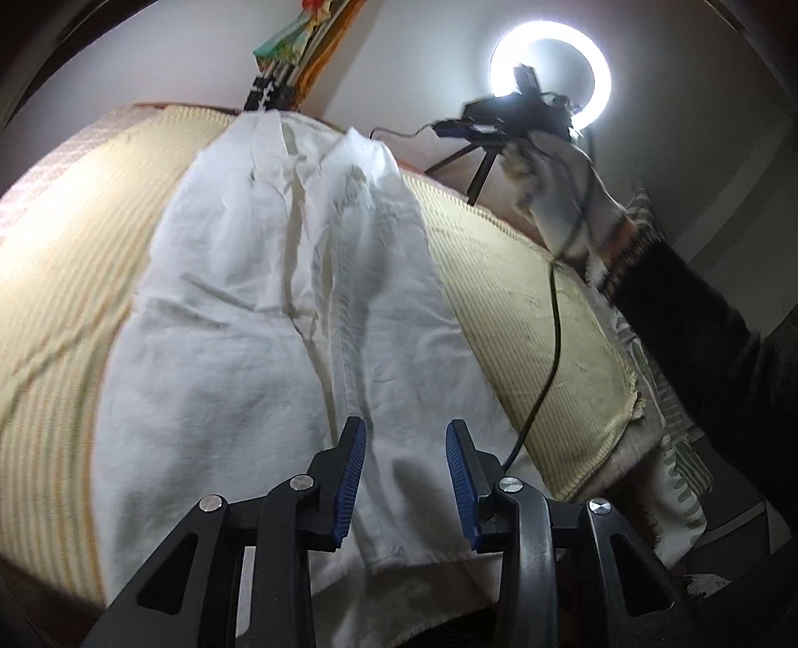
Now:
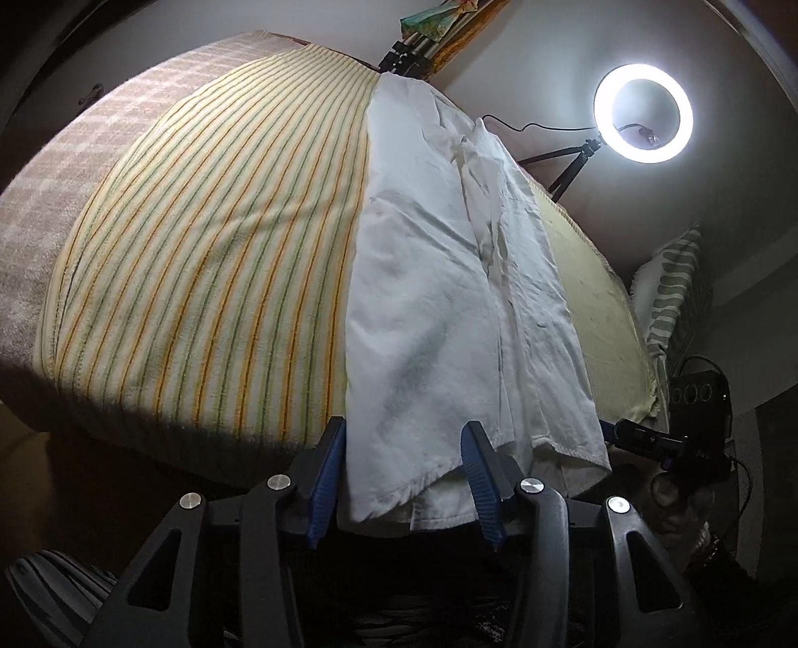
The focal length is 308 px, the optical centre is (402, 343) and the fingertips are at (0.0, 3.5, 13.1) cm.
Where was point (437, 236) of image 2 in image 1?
[215, 310]
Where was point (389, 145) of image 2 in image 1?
[184, 208]
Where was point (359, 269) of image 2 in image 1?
[105, 399]
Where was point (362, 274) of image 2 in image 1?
[107, 403]
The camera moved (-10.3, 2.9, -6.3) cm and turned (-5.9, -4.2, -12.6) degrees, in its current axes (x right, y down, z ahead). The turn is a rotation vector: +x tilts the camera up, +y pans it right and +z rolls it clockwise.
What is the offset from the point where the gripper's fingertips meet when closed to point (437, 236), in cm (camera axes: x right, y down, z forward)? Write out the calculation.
Match in image 1: (215, 310)
Lens distortion: too large to triangulate
Depth ≈ 20.2 cm
Right of the camera ≈ 2.4 cm
Down from the camera ≈ -7.4 cm
From the fingertips = (right, down, depth) − fingertips = (2.4, -7.4, 20.2) − (0.0, 3.5, 13.1) = (2.4, -10.9, 7.1) cm
Is that point where the fingertips would close? no
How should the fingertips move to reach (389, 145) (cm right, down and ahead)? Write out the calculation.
Match in image 1: (184, 208)
Lens distortion: too large to triangulate
Depth ≈ 22.9 cm
Right of the camera ≈ -1.1 cm
Down from the camera ≈ -17.4 cm
From the fingertips = (right, down, depth) − fingertips = (-1.1, -17.4, 22.9) − (0.0, 3.5, 13.1) = (-1.1, -20.9, 9.8) cm
Is that point where the fingertips would close? no
